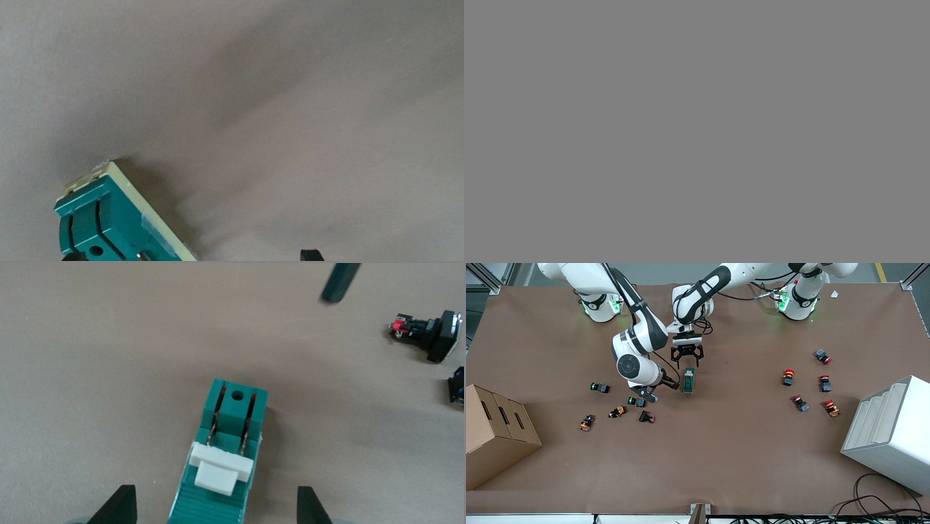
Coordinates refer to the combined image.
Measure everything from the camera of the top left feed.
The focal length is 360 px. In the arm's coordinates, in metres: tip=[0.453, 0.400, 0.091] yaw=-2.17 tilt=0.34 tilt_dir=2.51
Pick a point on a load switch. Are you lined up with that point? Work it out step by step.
Load switch: at (127, 245)
Spot straight below the gripper: (202, 153)
Error right in the picture: about -0.045 m
Error up in the picture: about -0.038 m
Picture right, in the arm's axes = (cos(yaw), sin(yaw)) = (cos(-2.17), sin(-2.17)) = (-0.564, -0.826)
Picture up, in the arm's axes = (-sin(yaw), cos(yaw)) = (0.826, -0.564)
Move = error right * picture right + error up * picture up = -0.045 * (-0.564, -0.826) + (-0.038) * (0.826, -0.564) = (-0.006, 0.059) m
New position = tip + move = (0.453, 0.400) + (-0.006, 0.059) = (0.447, 0.459) m
Length of the move = sqrt((-0.006)^2 + 0.059^2) = 0.059 m
Lined up (within 0.02 m)? 0.059 >= 0.02, so no
